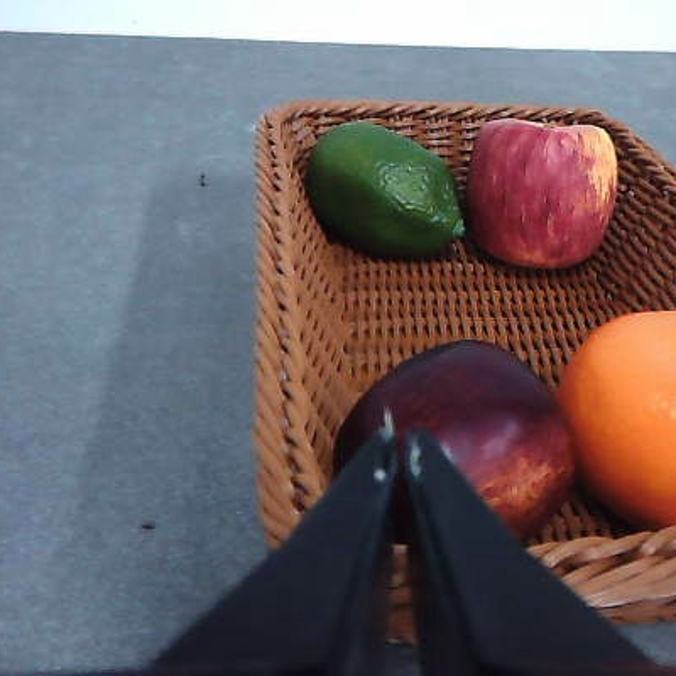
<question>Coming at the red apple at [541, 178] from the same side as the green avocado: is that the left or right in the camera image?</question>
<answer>left</answer>
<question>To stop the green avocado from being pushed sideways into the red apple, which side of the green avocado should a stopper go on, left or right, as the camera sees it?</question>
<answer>right</answer>
